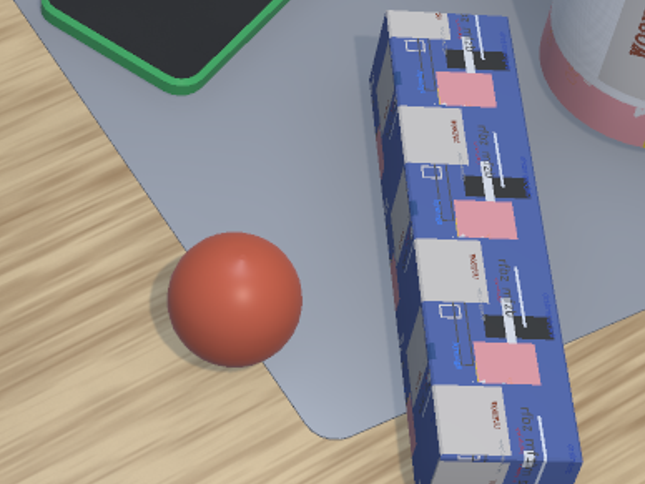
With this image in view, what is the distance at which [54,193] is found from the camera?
771mm

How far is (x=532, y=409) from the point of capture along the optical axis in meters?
0.697

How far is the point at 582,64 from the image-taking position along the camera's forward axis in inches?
31.63

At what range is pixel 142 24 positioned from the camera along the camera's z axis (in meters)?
0.814

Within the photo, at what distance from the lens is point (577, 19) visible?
2.613 feet

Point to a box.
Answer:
(471,275)

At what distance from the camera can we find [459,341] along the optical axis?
2.326ft

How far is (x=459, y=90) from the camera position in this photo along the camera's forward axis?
77.6 centimetres

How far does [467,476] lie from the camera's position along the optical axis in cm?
69.0

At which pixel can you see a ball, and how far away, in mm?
[235, 300], 704 mm
